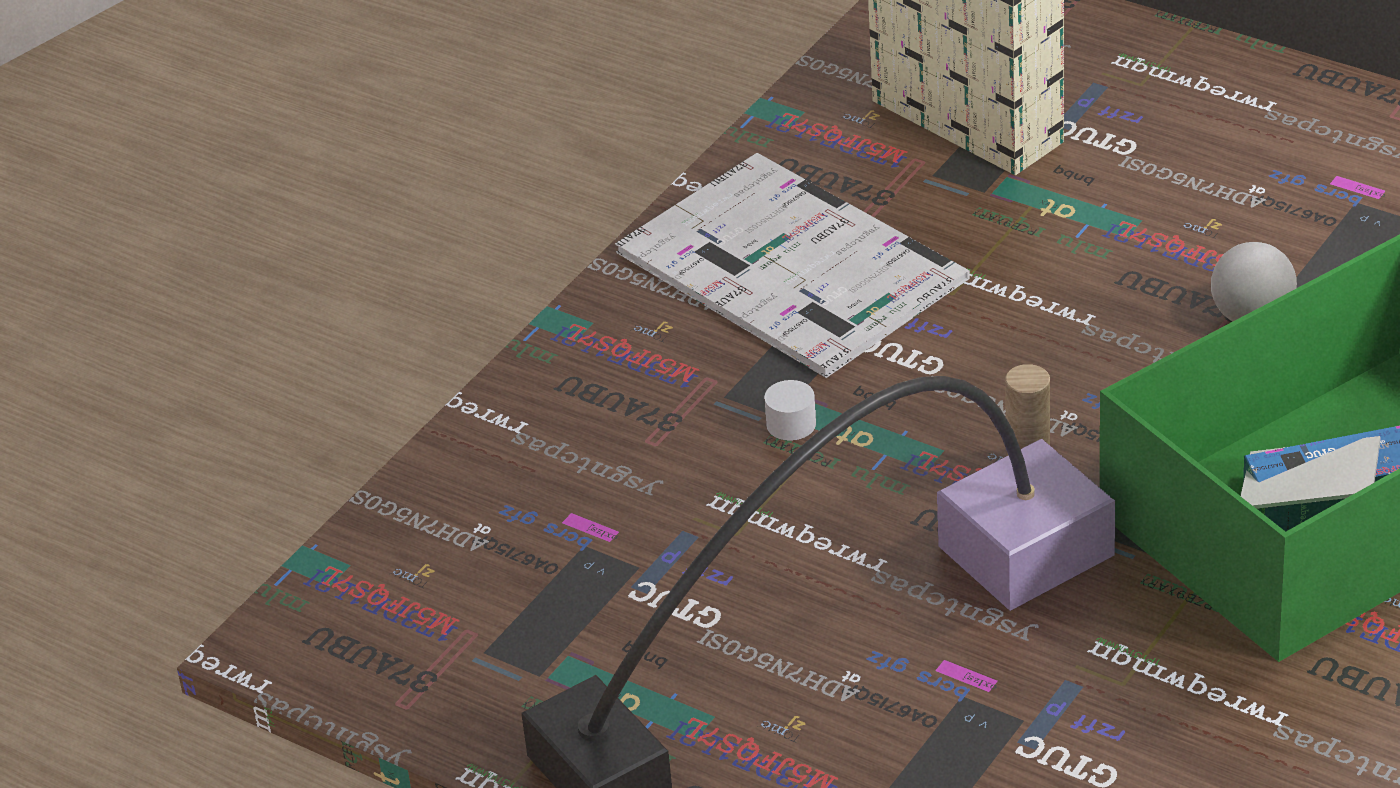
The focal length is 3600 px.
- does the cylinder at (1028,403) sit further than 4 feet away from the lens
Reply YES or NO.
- YES
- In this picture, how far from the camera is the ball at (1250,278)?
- About 9.2 feet from the camera.
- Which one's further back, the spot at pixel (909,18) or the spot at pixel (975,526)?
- The spot at pixel (909,18) is further away.
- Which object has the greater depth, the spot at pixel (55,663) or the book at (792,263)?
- My answer is the spot at pixel (55,663).
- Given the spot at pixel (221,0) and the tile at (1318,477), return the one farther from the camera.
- The spot at pixel (221,0), it's more distant.
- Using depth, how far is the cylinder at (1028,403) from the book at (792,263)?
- Straight line: 1.1 feet.
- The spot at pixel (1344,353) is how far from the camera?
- The spot at pixel (1344,353) sits about 9.0 feet away.
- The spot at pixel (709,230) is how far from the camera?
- I'd estimate 9.7 feet.
